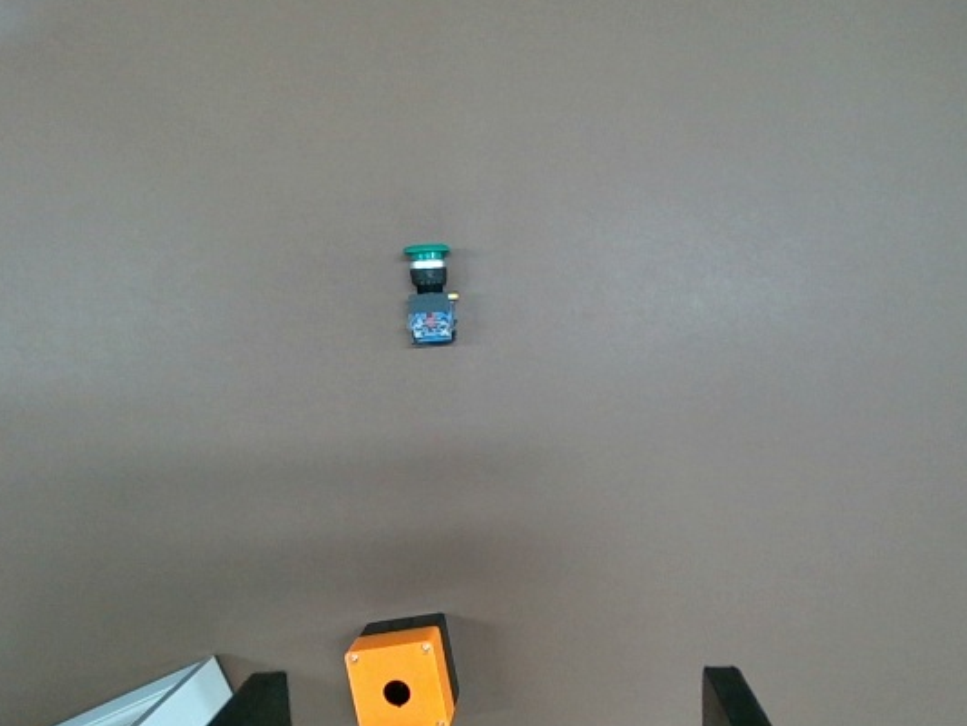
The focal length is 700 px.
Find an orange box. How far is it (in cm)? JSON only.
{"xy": [400, 667], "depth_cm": 56.0}
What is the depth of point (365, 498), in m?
0.610
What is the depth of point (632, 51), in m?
0.561
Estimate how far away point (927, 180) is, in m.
0.567
